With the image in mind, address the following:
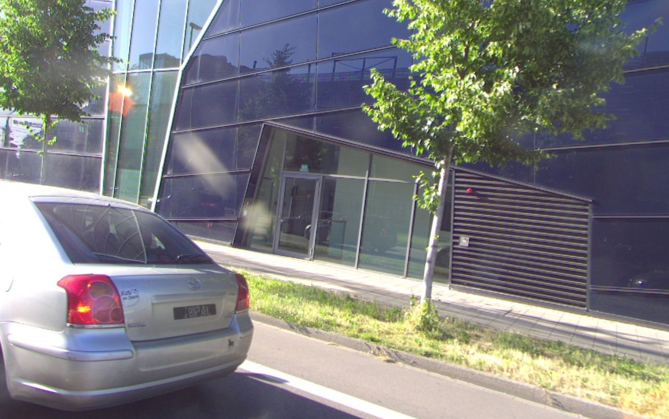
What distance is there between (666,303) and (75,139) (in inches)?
742

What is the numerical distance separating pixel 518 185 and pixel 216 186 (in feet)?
28.1

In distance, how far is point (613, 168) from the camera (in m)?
9.96

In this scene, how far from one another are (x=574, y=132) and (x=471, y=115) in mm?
2061

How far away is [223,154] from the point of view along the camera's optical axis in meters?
14.9

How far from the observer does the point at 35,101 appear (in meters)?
10.7

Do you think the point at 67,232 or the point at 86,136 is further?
the point at 86,136

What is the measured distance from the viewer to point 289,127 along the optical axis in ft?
45.2

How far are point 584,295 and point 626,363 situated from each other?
3.56 m

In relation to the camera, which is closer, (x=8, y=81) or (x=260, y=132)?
(x=8, y=81)

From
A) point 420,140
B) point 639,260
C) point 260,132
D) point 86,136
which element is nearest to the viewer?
point 420,140

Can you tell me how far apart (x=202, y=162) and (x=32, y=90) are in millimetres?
5447

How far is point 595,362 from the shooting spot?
6.50 meters

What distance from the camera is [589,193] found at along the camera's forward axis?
1011 centimetres

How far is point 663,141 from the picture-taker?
9562 mm

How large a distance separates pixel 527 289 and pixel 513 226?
1.32 meters

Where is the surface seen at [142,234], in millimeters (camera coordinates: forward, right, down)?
(3770, -1479, 185)

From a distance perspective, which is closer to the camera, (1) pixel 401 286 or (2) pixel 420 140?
(2) pixel 420 140

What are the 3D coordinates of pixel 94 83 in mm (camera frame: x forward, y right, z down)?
(12832, -6264, -3151)

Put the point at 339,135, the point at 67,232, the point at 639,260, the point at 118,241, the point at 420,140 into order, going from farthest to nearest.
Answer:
the point at 339,135 > the point at 639,260 > the point at 420,140 > the point at 118,241 > the point at 67,232

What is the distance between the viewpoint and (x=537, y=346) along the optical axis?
23.3 feet

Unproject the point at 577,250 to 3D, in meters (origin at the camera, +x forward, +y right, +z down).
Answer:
(10.12, 4.83, 0.79)

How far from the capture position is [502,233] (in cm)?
1090
